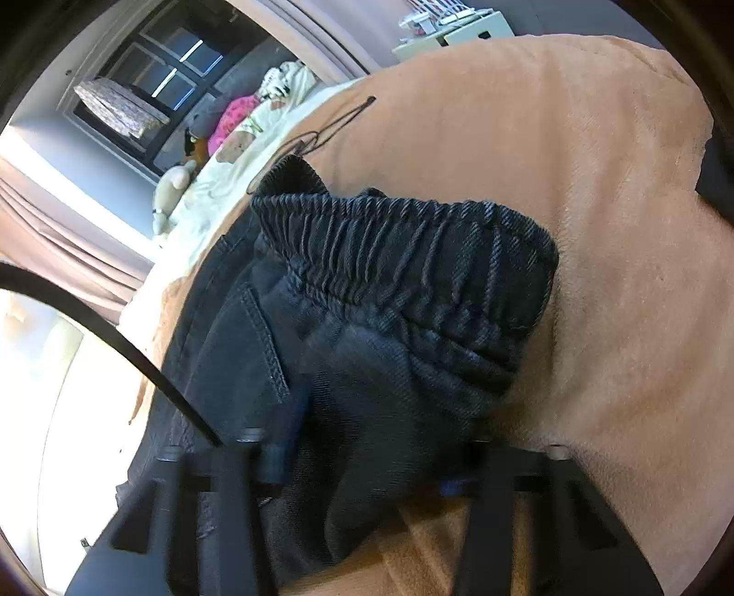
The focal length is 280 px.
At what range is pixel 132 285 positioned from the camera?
1.167 meters

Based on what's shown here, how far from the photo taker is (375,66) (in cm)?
98.0

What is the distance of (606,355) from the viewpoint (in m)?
0.068

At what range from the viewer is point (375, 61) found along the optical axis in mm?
960

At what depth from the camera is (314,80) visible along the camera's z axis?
1074mm

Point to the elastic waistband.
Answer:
(413, 257)

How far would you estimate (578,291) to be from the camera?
0.084 metres
